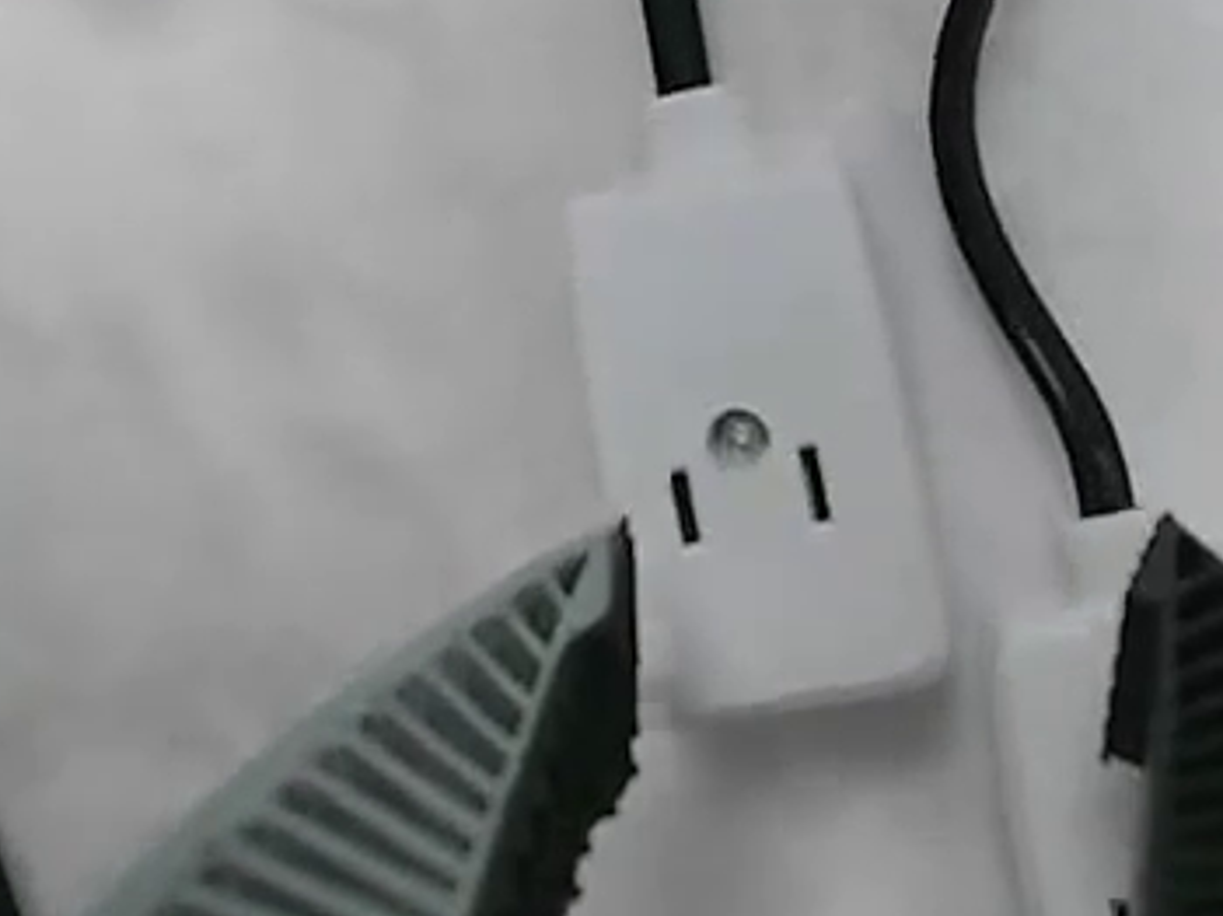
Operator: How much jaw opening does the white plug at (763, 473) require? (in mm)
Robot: roughly 28 mm
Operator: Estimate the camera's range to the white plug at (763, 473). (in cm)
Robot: roughly 14.6 cm
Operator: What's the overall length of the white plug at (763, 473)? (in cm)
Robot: roughly 6.1 cm
